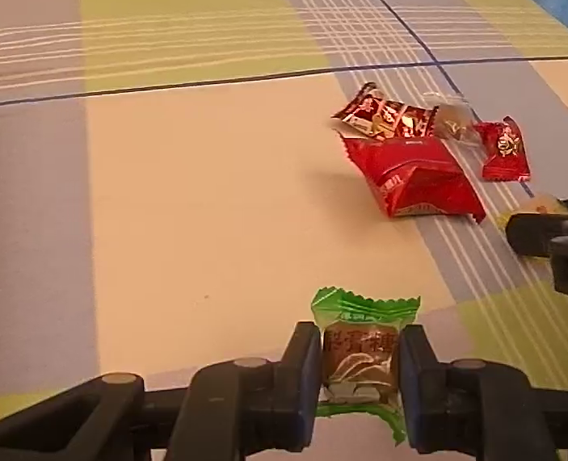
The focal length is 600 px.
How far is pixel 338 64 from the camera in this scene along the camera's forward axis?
1.178 ft

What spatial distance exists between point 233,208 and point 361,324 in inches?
5.33

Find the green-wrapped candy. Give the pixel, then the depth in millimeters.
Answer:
(361, 349), 143 millimeters

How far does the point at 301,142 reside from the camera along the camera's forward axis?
308 mm

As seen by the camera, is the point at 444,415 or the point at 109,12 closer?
the point at 444,415

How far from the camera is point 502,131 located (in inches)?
11.83

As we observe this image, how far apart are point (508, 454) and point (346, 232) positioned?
7.89 inches

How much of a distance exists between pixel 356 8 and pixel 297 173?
185mm

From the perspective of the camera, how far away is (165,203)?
0.270m

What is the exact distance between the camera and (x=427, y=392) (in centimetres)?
10.0

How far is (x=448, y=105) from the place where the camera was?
329 millimetres

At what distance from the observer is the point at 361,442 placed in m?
0.202

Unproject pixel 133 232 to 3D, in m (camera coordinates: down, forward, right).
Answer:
(0.001, 0.257, -0.065)

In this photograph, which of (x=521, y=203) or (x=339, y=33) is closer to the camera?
(x=521, y=203)

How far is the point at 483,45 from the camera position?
0.400 meters

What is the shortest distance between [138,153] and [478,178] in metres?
0.174

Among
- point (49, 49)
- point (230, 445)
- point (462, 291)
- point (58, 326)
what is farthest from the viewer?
point (49, 49)

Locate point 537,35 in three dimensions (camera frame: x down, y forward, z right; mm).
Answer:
(-153, 425, 196)
